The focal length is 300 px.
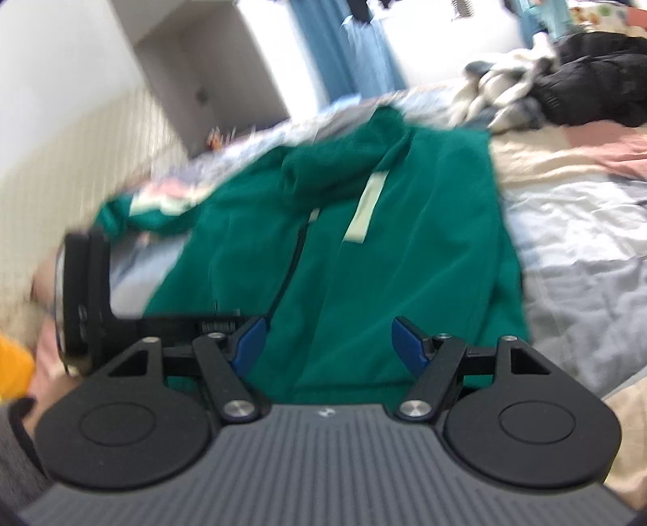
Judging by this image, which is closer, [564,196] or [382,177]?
[564,196]

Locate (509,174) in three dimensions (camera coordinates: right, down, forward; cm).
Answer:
(24.9, -10.4, 34.7)

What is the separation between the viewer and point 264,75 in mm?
1417

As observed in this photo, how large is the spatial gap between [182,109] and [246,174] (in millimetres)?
1128

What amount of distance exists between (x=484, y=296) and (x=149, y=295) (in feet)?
1.81

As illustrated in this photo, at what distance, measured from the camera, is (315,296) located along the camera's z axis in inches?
12.39

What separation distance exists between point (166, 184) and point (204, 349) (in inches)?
39.19

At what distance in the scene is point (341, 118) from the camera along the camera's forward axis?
862 millimetres

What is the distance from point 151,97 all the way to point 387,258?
1.52m

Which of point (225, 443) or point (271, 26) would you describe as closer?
point (225, 443)

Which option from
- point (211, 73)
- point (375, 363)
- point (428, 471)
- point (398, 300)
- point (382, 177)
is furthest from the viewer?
point (211, 73)

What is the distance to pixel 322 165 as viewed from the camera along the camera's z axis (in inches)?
17.31

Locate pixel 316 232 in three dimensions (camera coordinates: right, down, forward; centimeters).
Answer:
(-1.6, -2.6, 40.8)

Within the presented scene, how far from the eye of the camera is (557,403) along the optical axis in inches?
1.85

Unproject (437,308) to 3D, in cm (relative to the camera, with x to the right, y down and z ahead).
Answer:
(8.4, 4.4, 21.6)

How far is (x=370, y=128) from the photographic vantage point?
1.727ft

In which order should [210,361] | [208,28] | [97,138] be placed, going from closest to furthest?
[210,361]
[97,138]
[208,28]

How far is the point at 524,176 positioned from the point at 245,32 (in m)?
1.59

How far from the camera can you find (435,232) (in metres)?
0.28

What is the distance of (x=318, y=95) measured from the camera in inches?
77.60

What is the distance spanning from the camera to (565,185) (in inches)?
11.33

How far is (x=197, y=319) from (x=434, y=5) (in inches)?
96.05

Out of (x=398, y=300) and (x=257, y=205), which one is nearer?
(x=398, y=300)
